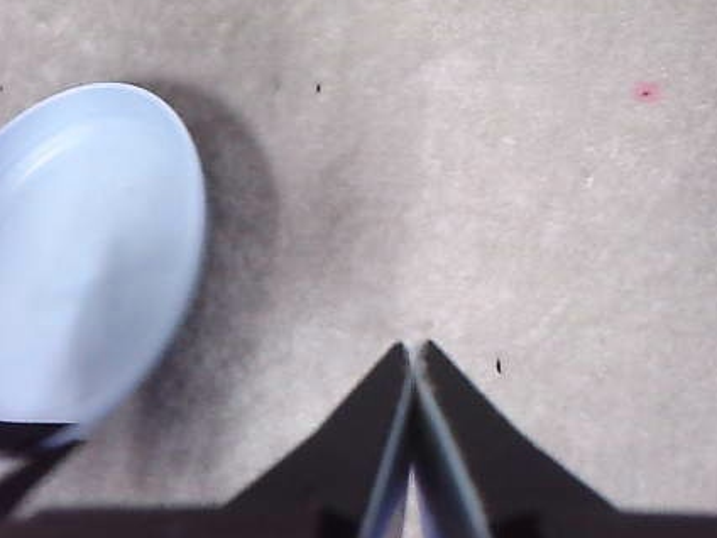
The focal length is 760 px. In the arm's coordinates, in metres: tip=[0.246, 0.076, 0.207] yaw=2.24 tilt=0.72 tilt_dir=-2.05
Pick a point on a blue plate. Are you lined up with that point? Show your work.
Blue plate: at (56, 266)
Where the gripper would land if it went straight down: (574, 403)
Error right in the picture ≈ -0.282 m
Error up in the picture ≈ 0.074 m
Picture right, in the arm's axes = (cos(yaw), sin(yaw)) = (cos(2.24), sin(2.24)) = (-0.620, 0.784)
Picture up, in the arm's axes = (-sin(yaw), cos(yaw)) = (-0.784, -0.620)
Move = error right * picture right + error up * picture up = -0.282 * (-0.620, 0.784) + 0.074 * (-0.784, -0.620) = (0.117, -0.267) m
New position = tip + move = (0.246, 0.076) + (0.117, -0.267) = (0.363, -0.191) m
Length of the move = sqrt(0.117^2 + (-0.267)^2) = 0.292 m
Lined up (within 0.02 m)? 0.292 >= 0.02, so no
